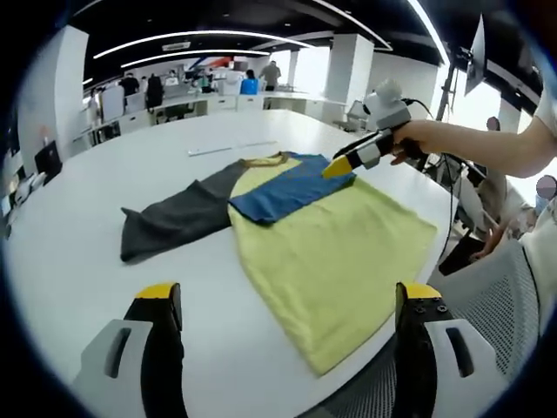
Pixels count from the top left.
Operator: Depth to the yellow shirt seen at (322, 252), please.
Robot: 0.251 meters
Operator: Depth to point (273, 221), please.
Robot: 0.287 meters
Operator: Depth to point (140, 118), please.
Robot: 1.435 meters
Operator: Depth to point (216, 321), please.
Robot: 0.158 meters
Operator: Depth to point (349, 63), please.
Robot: 3.137 meters
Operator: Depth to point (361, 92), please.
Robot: 3.717 meters
